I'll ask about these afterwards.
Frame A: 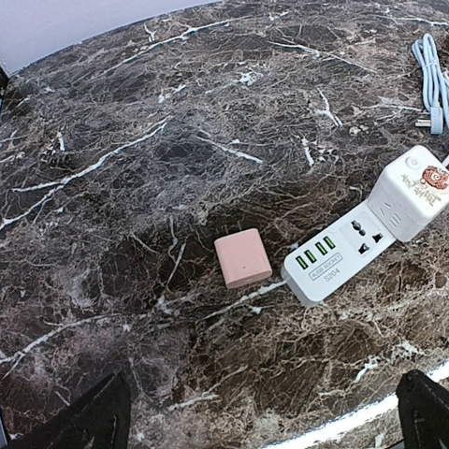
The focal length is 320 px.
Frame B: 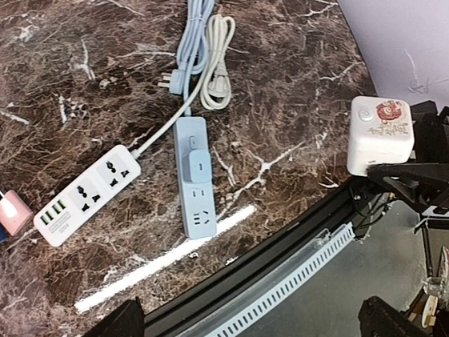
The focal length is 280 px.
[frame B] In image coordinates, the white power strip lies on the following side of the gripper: left.
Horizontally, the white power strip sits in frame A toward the right.
